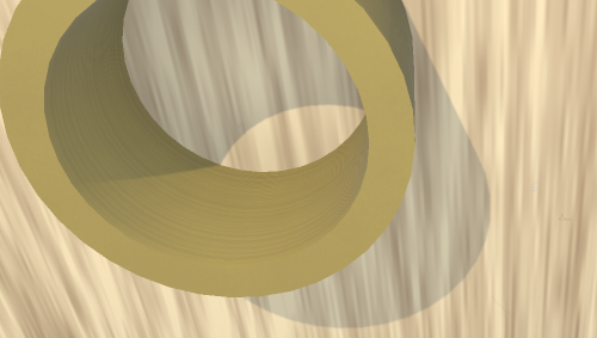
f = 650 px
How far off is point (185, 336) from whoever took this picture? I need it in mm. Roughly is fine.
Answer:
Approximately 259 mm
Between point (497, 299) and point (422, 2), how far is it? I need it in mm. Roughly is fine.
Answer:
Approximately 111 mm
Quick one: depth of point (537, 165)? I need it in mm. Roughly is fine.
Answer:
Approximately 198 mm
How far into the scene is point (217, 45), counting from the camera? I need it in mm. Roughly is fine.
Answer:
Approximately 194 mm
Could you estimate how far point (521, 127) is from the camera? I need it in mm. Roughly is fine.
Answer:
Approximately 192 mm
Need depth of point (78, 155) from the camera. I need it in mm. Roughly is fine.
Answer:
Approximately 171 mm
